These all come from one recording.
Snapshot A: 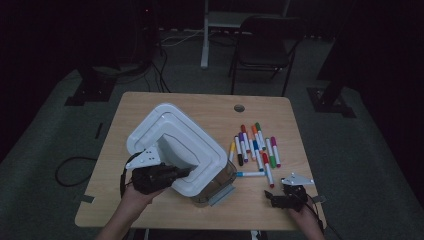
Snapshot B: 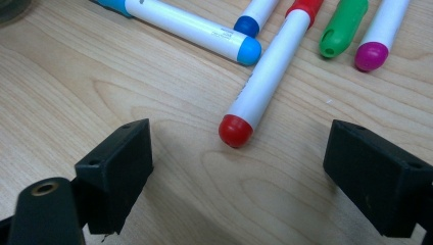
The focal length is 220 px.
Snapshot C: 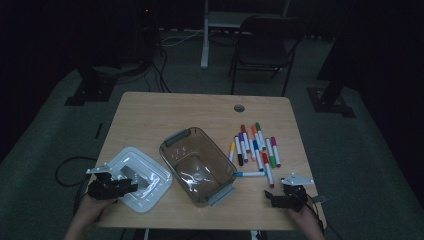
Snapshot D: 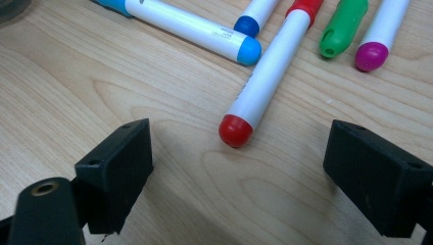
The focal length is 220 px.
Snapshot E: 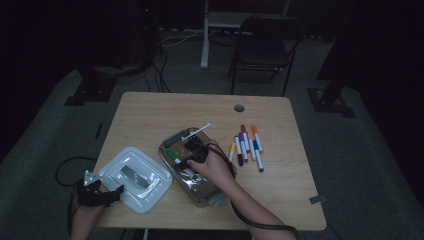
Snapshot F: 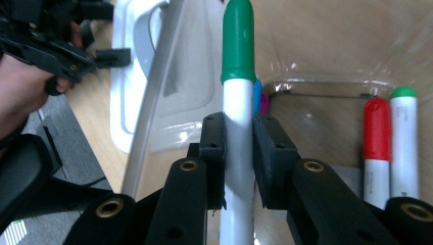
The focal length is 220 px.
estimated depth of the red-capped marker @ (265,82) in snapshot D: 0.108 m
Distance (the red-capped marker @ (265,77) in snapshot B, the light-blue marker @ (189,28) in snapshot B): 0.054 m
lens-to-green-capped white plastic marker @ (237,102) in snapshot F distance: 0.102 m
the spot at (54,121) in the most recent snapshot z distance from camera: 1.283 m
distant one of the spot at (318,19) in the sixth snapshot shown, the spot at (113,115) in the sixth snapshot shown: the spot at (113,115) in the sixth snapshot shown
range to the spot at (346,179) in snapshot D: 0.078 m
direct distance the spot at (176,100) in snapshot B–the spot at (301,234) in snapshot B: 0.085 m
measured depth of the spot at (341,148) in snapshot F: 0.182 m
